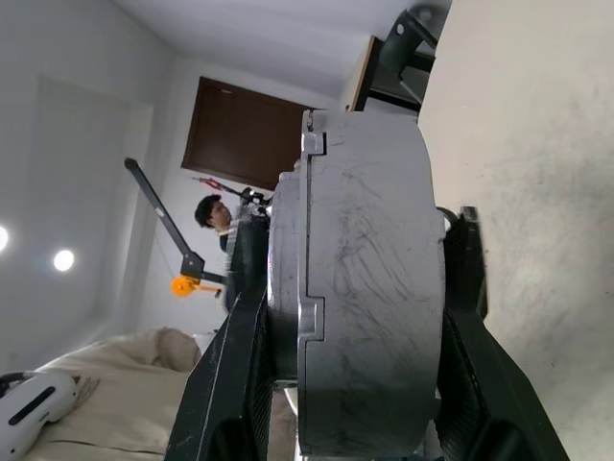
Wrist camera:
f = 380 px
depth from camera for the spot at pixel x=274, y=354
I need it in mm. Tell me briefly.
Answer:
The camera is separated from the spot at pixel x=274, y=354 by 80 mm.
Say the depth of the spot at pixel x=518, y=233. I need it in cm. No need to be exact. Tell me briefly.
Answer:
From the viewpoint of this photo, the spot at pixel x=518, y=233 is 27 cm away.
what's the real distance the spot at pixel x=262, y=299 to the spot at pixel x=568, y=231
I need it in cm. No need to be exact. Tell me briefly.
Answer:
distance from the spot at pixel x=262, y=299 to the spot at pixel x=568, y=231 is roughly 22 cm
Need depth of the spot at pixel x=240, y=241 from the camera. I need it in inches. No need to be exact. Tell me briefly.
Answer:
In camera coordinates, the spot at pixel x=240, y=241 has a depth of 4 in.
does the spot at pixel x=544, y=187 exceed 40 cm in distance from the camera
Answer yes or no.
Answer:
No.
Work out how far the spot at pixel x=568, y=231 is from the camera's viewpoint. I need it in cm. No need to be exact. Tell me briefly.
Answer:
From the lens, the spot at pixel x=568, y=231 is about 23 cm away.
